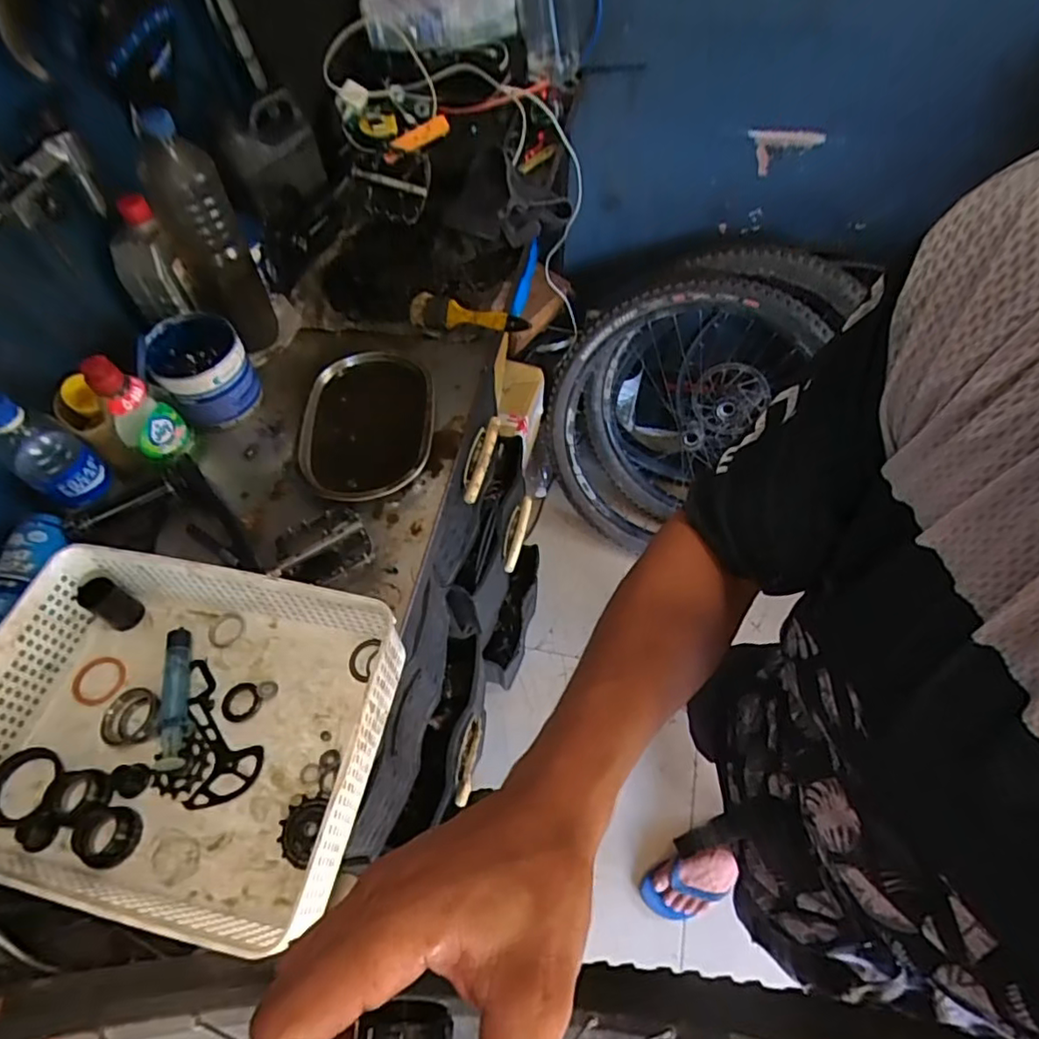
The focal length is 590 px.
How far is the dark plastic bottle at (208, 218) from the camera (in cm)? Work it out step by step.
Edges: (144, 110), (265, 354)
Physical size ≈ 31.2 cm
Size in pixels = √((265 − 144)² + (354 − 110)²) = 272 px
Depth = focal length × physical size / size in pixels = 590 × 31.2 / 272 = 67.7 cm
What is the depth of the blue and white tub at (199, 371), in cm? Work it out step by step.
Edges: (155, 324), (247, 416)
Physical size ≈ 15.1 cm
Size in pixels = √((247 − 155)² + (416 − 324)²) = 130 px
Depth = focal length × physical size / size in pixels = 590 × 15.1 / 130 = 68.5 cm
